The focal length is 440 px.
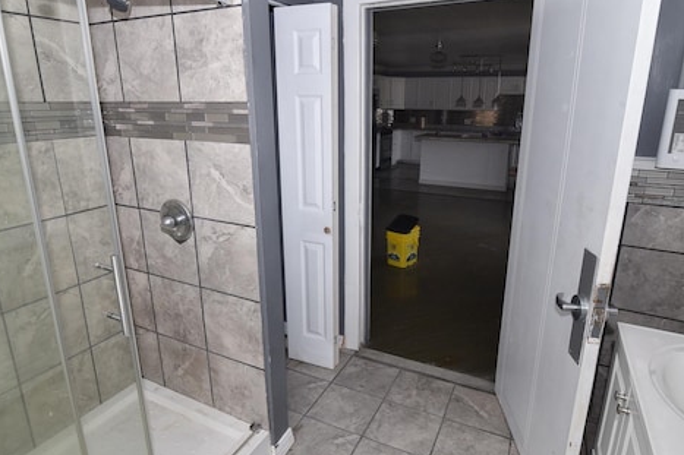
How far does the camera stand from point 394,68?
9.46 m

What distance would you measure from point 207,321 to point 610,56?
1.65 metres

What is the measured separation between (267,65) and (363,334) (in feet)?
5.75

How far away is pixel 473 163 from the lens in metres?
7.54

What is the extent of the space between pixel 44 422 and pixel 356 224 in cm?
166

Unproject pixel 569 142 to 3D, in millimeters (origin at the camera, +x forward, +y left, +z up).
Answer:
(1491, -739, 278)

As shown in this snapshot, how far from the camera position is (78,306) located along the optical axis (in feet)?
3.75

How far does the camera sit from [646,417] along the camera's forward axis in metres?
1.00

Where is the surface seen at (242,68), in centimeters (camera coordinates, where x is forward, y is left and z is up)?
(144, 34, 53)

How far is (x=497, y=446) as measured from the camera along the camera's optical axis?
194cm

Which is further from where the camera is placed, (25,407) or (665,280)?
(665,280)

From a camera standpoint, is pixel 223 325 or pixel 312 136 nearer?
pixel 223 325

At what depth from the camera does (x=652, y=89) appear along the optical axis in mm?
1726

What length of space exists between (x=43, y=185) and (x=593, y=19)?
5.27 feet

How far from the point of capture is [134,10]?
1570mm

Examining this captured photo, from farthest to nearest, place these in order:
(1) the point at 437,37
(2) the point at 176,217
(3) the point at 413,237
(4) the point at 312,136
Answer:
1. (1) the point at 437,37
2. (3) the point at 413,237
3. (4) the point at 312,136
4. (2) the point at 176,217

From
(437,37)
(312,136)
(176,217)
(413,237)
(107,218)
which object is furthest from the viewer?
(437,37)

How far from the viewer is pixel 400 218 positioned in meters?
4.13

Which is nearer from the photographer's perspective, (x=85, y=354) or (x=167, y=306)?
(x=85, y=354)

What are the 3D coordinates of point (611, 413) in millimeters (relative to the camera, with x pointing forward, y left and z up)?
(1352, -800, -557)

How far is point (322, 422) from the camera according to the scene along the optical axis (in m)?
2.06

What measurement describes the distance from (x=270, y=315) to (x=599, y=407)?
5.16 feet

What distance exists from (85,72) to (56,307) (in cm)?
61
